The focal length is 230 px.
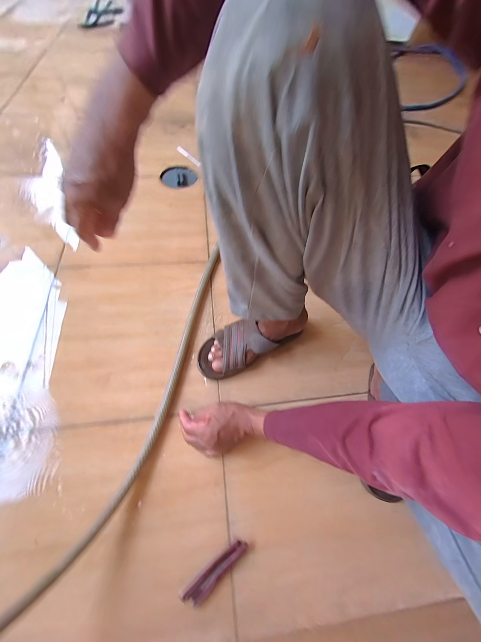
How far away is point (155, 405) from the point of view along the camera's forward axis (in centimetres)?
47.6

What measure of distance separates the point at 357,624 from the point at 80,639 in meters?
0.39

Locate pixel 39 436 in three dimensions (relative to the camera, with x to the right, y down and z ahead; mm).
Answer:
(-379, 218, 441)

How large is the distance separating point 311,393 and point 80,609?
0.49m

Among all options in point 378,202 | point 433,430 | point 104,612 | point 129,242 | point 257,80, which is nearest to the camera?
point 257,80

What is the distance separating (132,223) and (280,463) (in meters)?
0.74

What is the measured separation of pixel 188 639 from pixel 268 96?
2.049 feet

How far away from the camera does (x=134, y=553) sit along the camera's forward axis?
0.37 meters

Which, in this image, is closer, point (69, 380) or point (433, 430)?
point (433, 430)

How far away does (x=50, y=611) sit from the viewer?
0.33 meters

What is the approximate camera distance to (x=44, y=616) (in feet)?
1.07

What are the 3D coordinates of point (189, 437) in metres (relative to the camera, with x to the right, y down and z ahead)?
(-0.090, 0.204, 0.410)

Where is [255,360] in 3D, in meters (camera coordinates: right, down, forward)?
(0.034, 0.086, 0.517)

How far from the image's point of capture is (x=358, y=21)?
4.72 inches

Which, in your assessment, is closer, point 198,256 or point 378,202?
point 378,202

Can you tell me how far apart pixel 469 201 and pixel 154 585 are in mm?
594

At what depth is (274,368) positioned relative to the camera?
0.52 metres

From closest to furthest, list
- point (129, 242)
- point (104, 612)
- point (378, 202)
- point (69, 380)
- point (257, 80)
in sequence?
1. point (257, 80)
2. point (378, 202)
3. point (104, 612)
4. point (69, 380)
5. point (129, 242)

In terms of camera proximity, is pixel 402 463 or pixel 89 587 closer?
pixel 402 463

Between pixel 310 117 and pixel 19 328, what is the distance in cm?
67.0

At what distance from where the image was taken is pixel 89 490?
0.40m

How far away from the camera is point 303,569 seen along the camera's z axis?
14.71 inches

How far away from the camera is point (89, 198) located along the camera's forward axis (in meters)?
0.26
